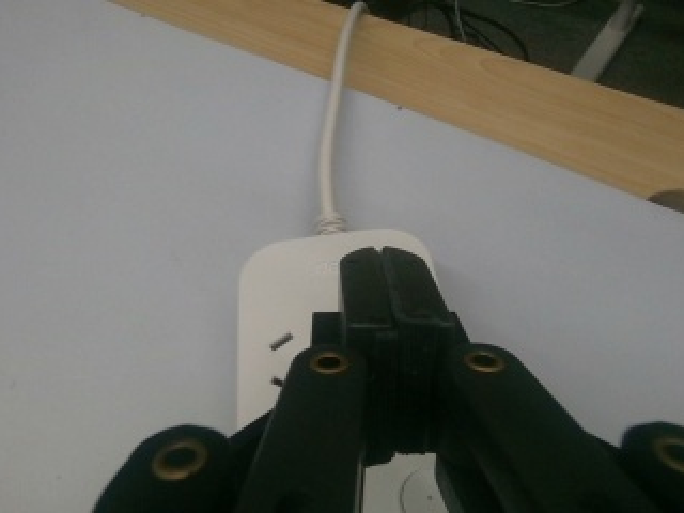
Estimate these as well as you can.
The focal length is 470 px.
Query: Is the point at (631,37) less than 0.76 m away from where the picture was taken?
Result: No.
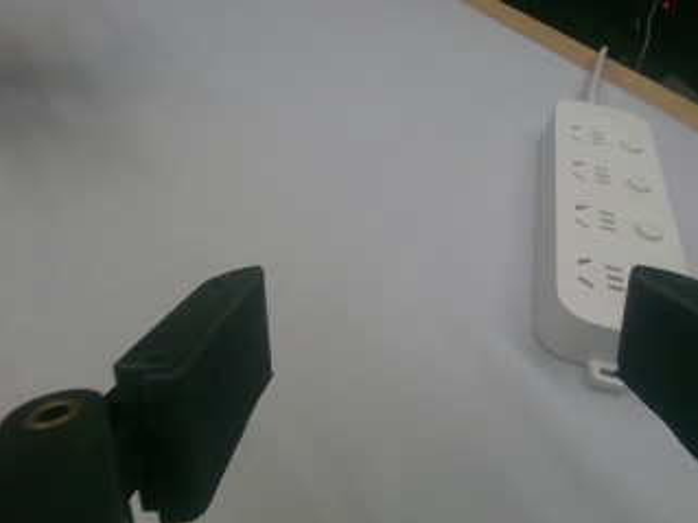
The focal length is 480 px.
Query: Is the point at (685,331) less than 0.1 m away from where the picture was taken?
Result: Yes.
